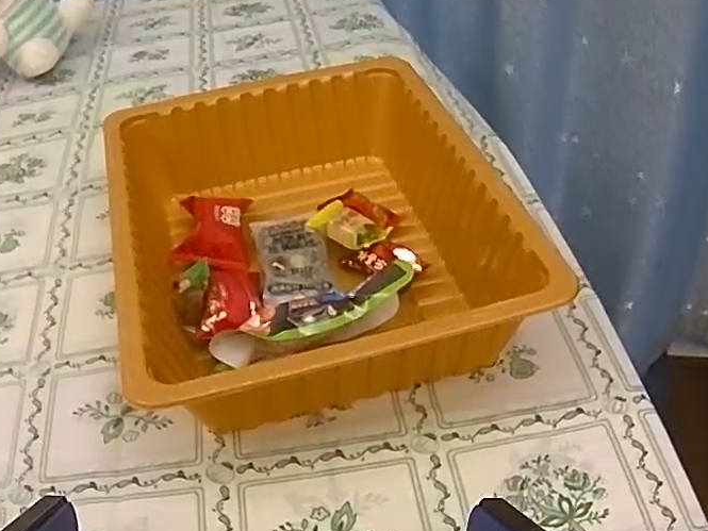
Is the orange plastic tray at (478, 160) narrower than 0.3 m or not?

Yes

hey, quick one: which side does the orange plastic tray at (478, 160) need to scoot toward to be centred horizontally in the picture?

Left

